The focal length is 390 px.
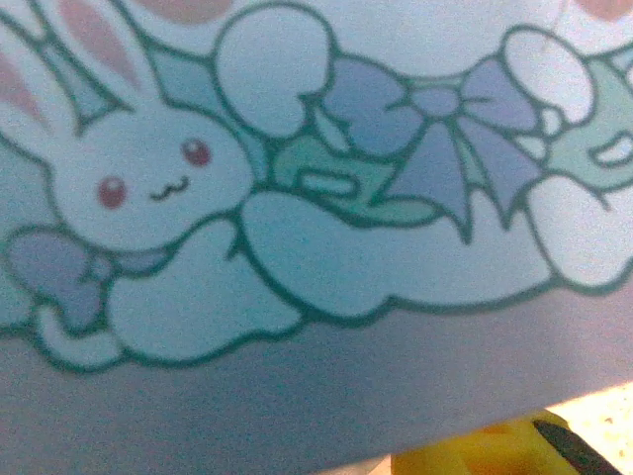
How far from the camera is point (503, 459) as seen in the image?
0.06m

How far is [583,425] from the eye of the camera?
0.11m

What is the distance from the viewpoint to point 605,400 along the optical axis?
11.7 cm
